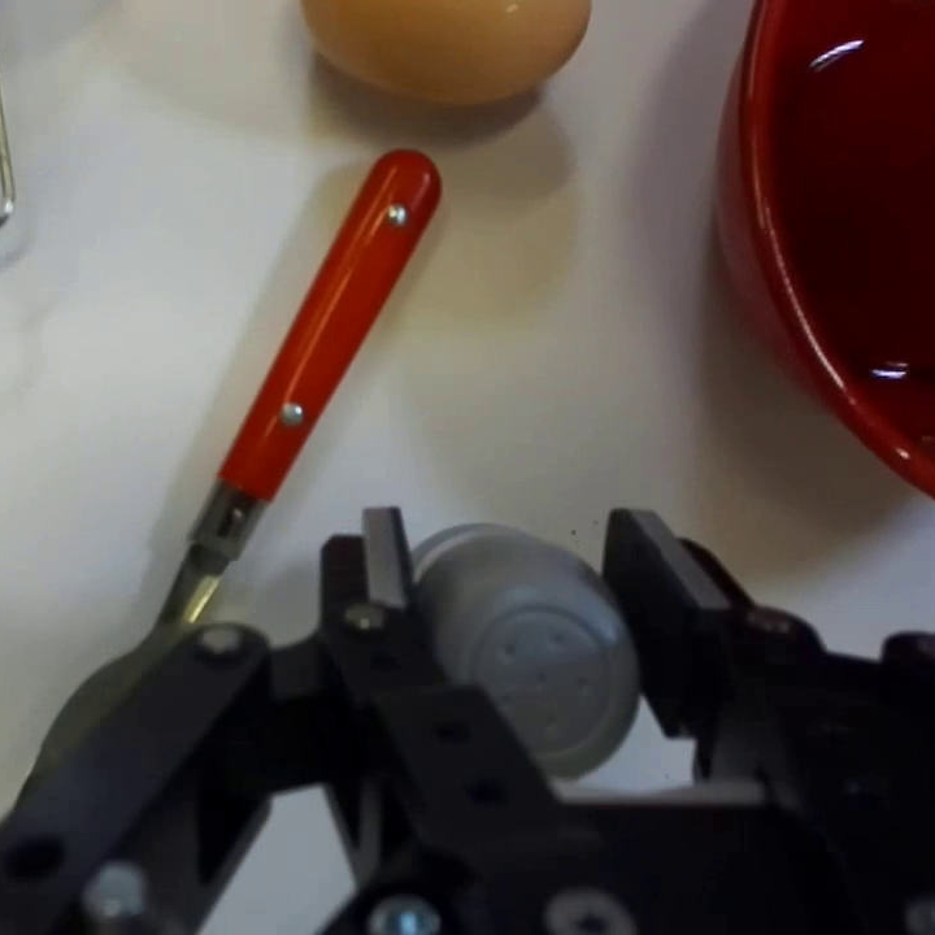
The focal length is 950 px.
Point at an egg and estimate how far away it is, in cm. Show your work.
Position in the image: (440, 49)
Edge pixels: (320, 52), (573, 52)
Span in pixels = 573 − 320 = 253 px
Physical span ≈ 5.6 cm
Depth = focal length × physical span / span in pixels = 950 × 5.6 / 253 = 21.0 cm
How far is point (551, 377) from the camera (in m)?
0.240
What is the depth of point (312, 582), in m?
0.230
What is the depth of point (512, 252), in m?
0.237
